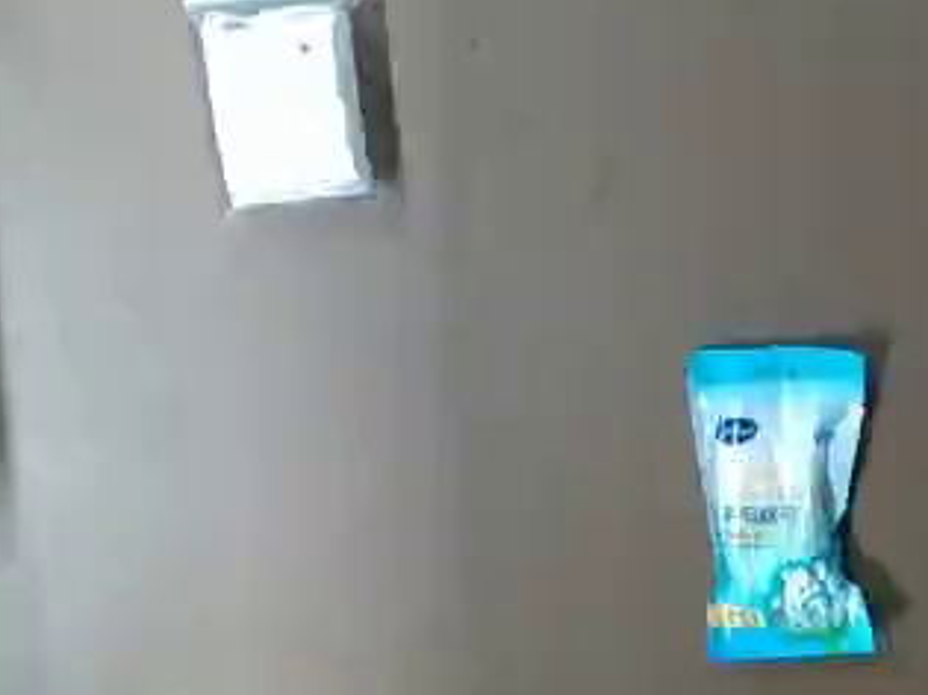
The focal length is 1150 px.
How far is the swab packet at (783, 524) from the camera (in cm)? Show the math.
Physical size ≈ 17.3 cm
Endpoints: (776, 345), (789, 657)
Size in the image = √((789 − 776)² + (657 − 345)²) = 312 px
Distance = focal length × physical size / size in the image = 1150 × 17.3 / 312 = 63.8 cm
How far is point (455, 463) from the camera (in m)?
0.63
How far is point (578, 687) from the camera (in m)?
0.65
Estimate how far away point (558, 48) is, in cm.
58.4
